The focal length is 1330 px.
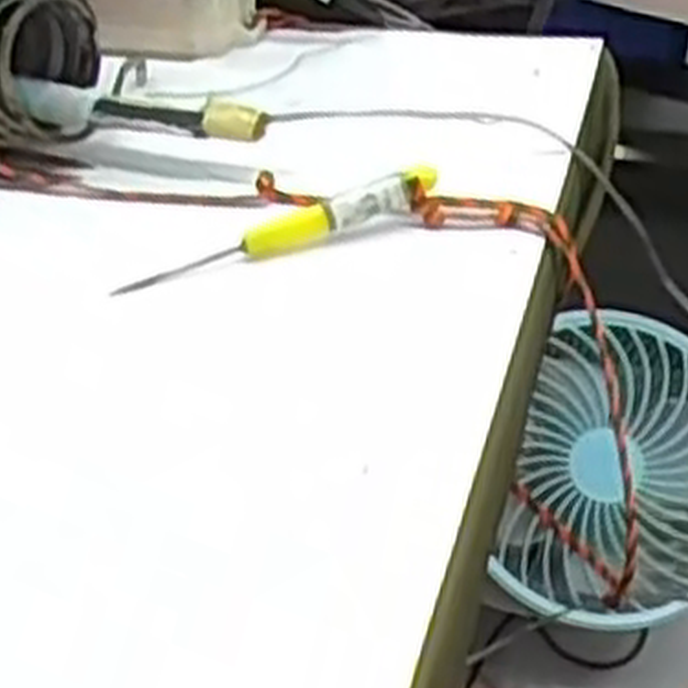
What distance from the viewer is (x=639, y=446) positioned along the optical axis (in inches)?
30.33

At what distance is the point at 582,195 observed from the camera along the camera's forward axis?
492 millimetres

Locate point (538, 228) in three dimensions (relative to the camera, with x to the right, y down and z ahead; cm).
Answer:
(6.3, -3.7, 42.9)

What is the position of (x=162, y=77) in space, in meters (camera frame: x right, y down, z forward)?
(-0.073, -0.106, 0.536)

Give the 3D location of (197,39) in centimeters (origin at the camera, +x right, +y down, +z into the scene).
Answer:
(-5.9, -12.2, 53.8)

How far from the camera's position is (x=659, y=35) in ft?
5.137

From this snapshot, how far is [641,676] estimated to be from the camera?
836 millimetres

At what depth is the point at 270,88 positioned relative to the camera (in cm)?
52.1

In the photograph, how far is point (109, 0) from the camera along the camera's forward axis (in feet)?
1.737

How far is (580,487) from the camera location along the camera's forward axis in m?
0.751

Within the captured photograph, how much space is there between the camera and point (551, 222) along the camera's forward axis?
17.01 inches
